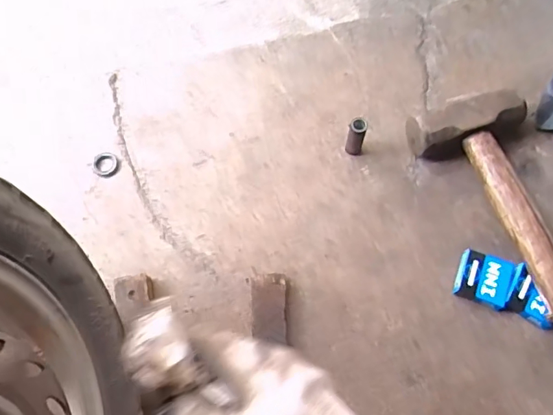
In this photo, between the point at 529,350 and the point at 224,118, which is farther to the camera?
the point at 224,118

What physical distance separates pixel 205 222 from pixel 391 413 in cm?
27.0

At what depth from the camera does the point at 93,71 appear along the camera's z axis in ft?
2.031

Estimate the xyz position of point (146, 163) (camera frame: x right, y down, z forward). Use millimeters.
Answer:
(-149, -50, 565)

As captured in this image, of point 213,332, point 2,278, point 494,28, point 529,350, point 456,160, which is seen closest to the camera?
point 213,332

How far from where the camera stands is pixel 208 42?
647 mm

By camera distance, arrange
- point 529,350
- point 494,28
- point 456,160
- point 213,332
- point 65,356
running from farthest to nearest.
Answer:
1. point 494,28
2. point 456,160
3. point 529,350
4. point 65,356
5. point 213,332

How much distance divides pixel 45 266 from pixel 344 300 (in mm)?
291

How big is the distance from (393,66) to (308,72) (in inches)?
4.25

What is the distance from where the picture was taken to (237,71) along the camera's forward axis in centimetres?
61.7

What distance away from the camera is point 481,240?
53.6cm

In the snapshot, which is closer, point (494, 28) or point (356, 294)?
point (356, 294)

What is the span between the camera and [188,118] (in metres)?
0.591

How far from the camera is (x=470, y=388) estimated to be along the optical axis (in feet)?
1.581

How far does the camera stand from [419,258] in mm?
529

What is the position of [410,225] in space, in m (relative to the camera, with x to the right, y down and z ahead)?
(0.147, 0.020, 0.540)

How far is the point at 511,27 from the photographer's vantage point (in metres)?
0.634

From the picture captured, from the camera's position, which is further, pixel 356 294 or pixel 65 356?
pixel 356 294

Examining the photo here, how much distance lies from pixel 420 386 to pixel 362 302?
9.7cm

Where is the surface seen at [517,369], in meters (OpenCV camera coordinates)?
(0.240, 0.161, 0.490)

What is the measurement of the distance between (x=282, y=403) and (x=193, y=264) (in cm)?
28.7

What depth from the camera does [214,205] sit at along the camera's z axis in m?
0.546

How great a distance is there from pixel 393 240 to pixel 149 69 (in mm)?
364
